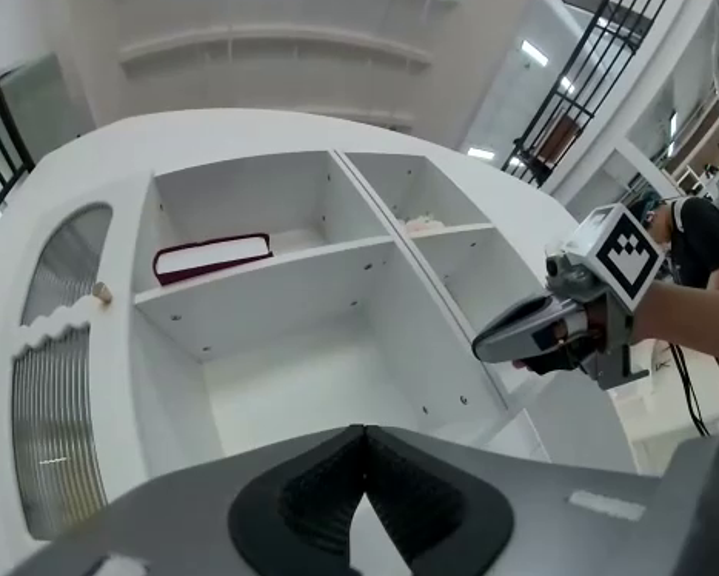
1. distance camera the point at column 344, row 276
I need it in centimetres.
40.5cm
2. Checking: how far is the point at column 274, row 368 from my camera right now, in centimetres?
44.8cm
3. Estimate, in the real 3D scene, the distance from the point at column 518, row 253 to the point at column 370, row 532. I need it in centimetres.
65.9cm
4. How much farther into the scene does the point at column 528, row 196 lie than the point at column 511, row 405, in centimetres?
112.4cm
